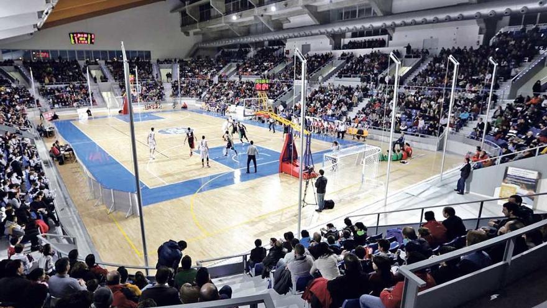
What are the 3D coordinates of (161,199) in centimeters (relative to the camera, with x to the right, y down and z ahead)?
(-452, 183, 1366)

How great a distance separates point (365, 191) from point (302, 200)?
2.93 m

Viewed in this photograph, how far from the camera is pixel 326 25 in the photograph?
115 ft

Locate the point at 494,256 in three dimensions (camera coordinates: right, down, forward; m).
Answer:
(2.83, 1.30, 4.34)

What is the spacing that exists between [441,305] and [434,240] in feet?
11.1

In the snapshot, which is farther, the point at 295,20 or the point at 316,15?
the point at 295,20

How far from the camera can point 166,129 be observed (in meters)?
28.8

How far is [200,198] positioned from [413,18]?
2290 cm

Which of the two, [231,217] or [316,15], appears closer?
[231,217]

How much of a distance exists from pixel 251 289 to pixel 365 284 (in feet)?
10.9

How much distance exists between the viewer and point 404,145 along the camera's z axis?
19.4 meters

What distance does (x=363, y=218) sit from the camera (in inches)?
455

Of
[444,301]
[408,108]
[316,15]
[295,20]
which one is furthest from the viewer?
[295,20]

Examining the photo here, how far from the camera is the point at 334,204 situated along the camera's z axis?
1296cm

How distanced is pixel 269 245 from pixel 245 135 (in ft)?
50.7

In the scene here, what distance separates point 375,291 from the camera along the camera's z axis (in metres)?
4.16

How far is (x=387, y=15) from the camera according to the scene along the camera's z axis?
29.3 meters

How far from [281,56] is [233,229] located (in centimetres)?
3830

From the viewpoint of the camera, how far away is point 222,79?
160ft

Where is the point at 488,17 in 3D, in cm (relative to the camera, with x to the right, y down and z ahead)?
(1485, -939, 2338)

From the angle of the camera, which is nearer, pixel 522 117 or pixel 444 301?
pixel 444 301

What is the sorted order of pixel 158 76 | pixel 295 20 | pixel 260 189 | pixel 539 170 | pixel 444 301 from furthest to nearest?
pixel 158 76, pixel 295 20, pixel 260 189, pixel 539 170, pixel 444 301

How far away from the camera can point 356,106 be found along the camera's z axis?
29109 millimetres
